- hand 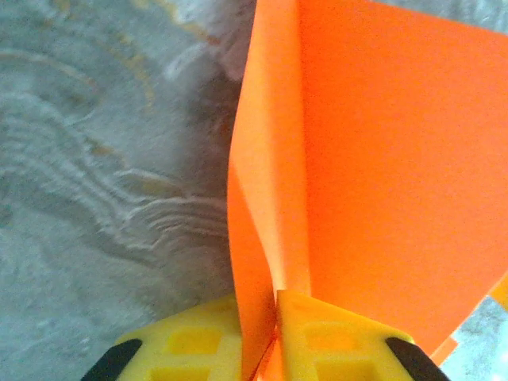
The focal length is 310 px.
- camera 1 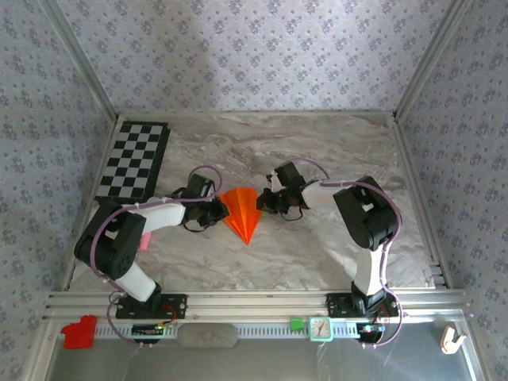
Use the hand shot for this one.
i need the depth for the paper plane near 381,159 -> 9.8 centimetres
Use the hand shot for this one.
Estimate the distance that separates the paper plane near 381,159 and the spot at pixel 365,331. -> 5.4 centimetres
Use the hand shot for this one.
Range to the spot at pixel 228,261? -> 9.0 centimetres
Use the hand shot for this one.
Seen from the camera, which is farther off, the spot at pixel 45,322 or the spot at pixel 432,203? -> The spot at pixel 432,203
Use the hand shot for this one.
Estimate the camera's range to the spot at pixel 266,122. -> 8.3 centimetres
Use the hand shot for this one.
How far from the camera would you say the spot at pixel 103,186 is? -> 6.6 centimetres
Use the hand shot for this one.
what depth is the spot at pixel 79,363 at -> 7.4 centimetres
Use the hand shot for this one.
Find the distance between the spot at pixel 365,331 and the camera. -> 6.6 centimetres
